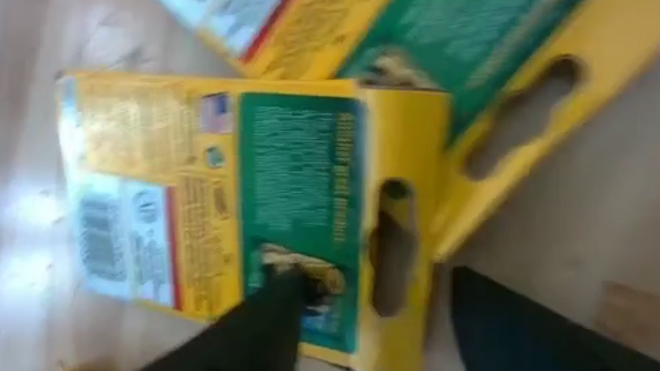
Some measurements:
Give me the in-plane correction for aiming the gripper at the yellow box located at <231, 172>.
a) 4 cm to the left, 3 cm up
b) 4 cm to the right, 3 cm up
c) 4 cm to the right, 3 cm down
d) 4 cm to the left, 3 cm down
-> a
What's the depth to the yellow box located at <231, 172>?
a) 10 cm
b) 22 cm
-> a
